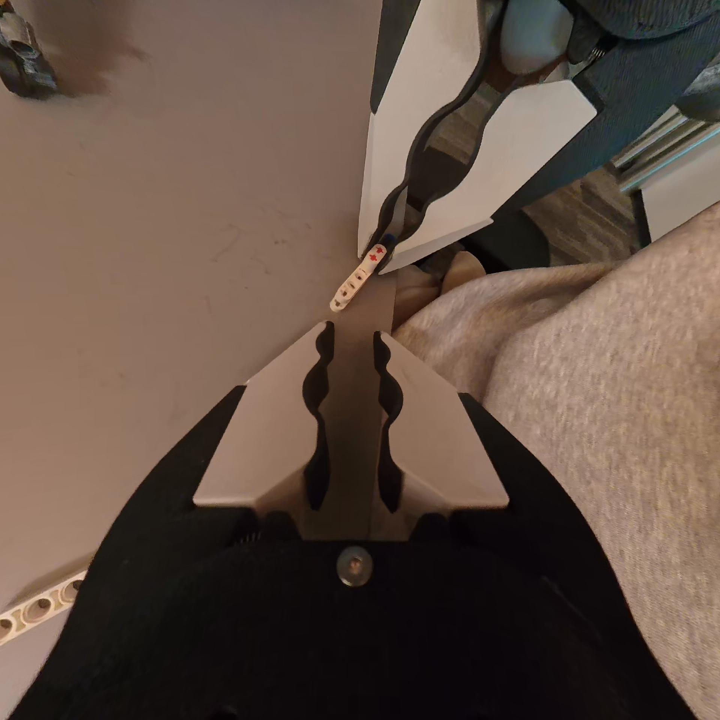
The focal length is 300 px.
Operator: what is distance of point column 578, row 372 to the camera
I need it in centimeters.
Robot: 15.2
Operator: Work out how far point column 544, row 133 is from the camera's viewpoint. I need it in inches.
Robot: 3.9
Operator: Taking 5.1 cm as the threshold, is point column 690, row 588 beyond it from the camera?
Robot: yes
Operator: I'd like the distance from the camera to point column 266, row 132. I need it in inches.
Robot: 6.6
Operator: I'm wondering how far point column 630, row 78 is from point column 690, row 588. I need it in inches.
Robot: 6.8
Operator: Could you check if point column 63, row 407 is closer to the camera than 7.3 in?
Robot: yes
